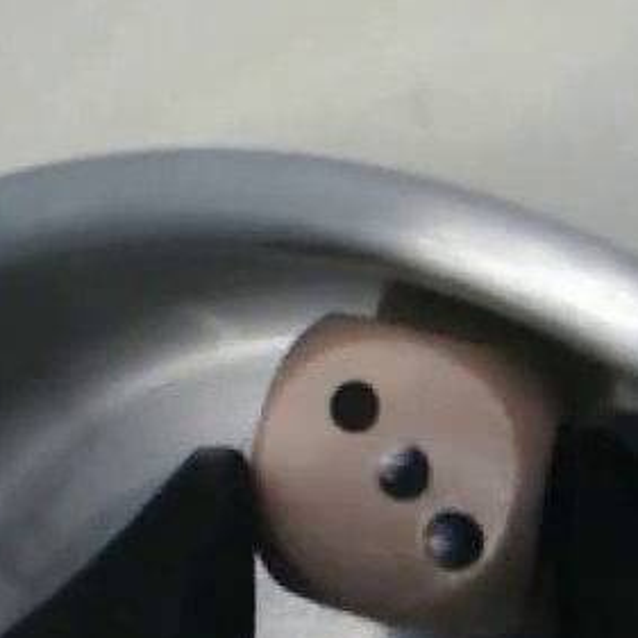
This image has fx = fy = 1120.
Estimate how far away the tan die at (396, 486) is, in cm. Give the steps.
True size ≈ 2.8 cm
Opposite edges: (376, 618), (421, 331)
Size in the image = √((421 − 376)² + (618 − 331)²) = 291 px
Distance = focal length × true size ÷ size in the image = 1120 × 2.8 ÷ 291 = 10.8 cm
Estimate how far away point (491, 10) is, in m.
0.140
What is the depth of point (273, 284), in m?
0.129
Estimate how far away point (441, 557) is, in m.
0.104
